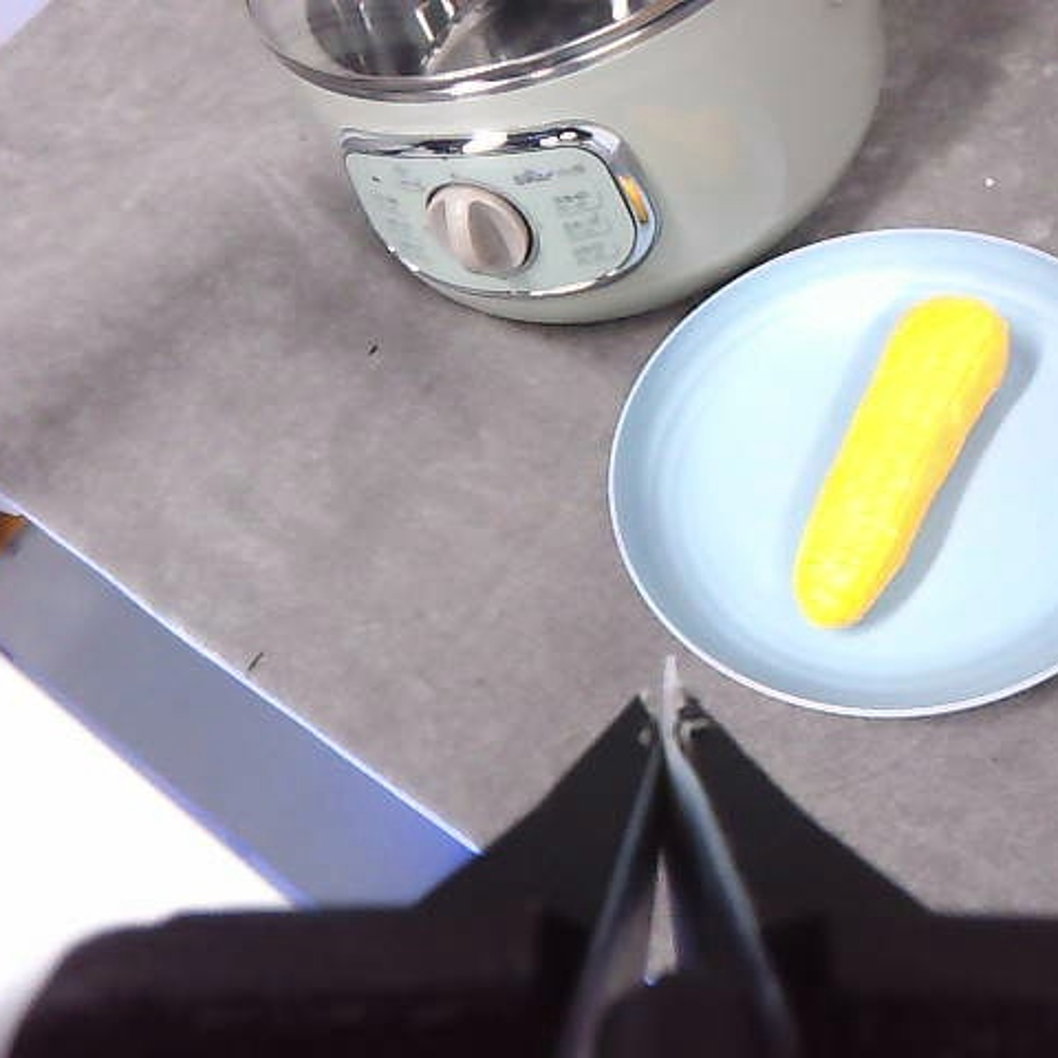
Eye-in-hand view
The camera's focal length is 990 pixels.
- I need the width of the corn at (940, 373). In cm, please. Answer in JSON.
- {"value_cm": 4}
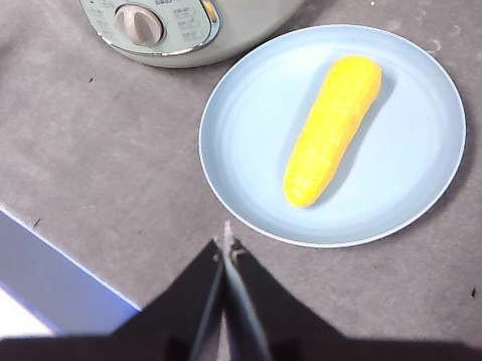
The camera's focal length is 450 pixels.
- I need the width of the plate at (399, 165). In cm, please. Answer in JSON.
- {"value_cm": 20}
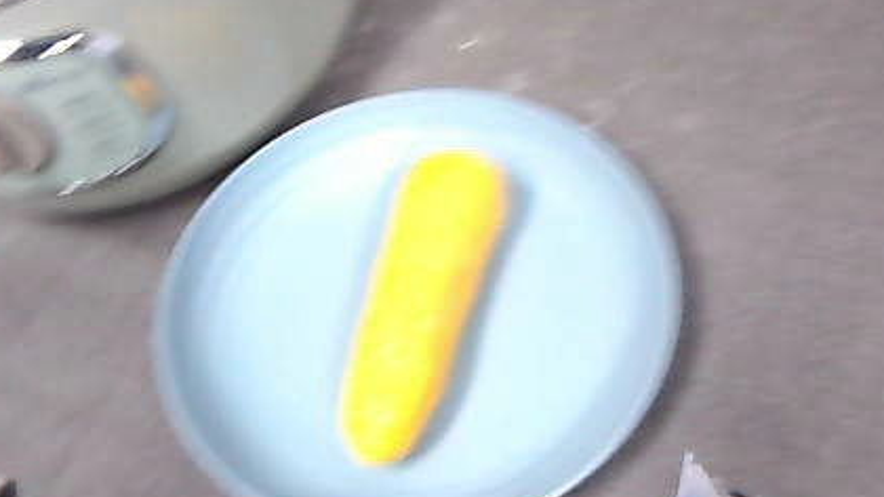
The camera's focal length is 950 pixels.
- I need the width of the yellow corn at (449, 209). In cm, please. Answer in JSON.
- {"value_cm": 4}
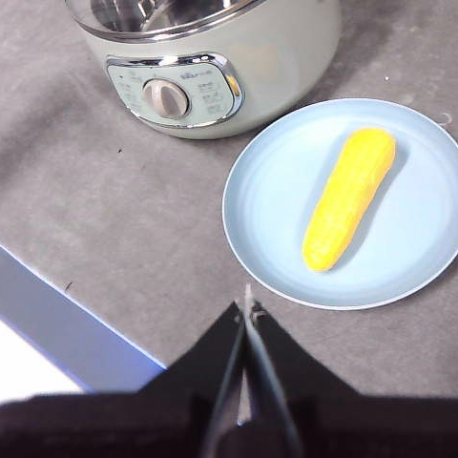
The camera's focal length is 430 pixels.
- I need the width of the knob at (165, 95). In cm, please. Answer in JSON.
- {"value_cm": 4}
